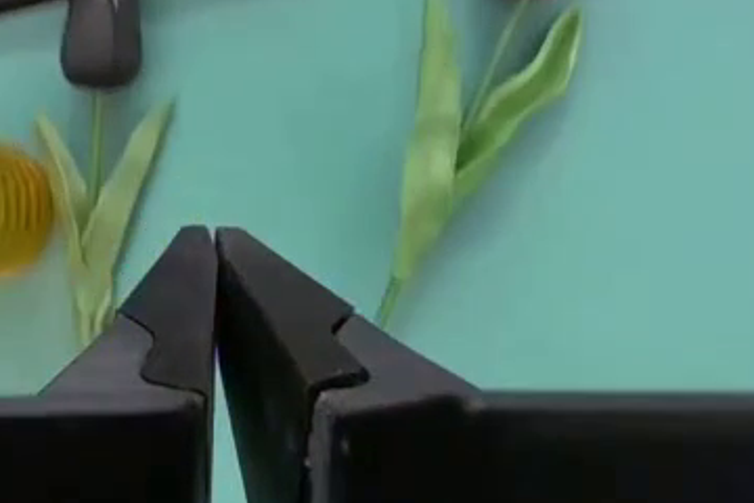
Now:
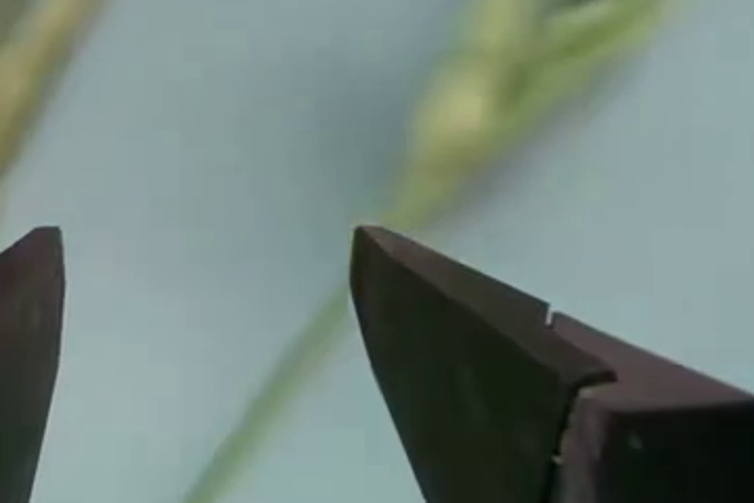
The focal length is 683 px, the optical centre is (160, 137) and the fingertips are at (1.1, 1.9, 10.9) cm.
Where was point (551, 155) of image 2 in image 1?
[517, 193]
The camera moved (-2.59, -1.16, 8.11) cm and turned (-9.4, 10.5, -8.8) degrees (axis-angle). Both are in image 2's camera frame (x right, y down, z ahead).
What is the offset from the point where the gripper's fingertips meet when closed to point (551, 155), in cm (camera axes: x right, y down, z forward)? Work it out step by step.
Match in image 1: (517, 193)
Lens distortion: small
With the camera's turn undone = (517, 193) rotated by (9.4, -10.5, 8.8) degrees = (366, 122)
Parallax in x = 366 - 551 = -185 px
Pixels from centre = 366 - 160 = 206 px
Depth = (focal length · move right - pixels from centre · move ahead) / parallax = (683 · (-2.59) - 206 · 8.11) / (-185) = (-1768.97 - 1670.66) / (-185) = -3439.63 / (-185) = 18.6 cm
Right of the camera = (x - centre x) · depth / focal length = (551 - 160) · 18.6 / 683 = 10.6 cm
Down from the camera = (y - centre y) · depth / focal length = (155 - 137) · 18.6 / 683 = 0.5 cm
Offset = (right, down, depth) - fingertips = (10.6, 0.5, 18.6) - (1.1, 1.9, 10.9) = (9.5, -1.4, 7.7) cm
If I closed now, would that point be between the fingertips? no
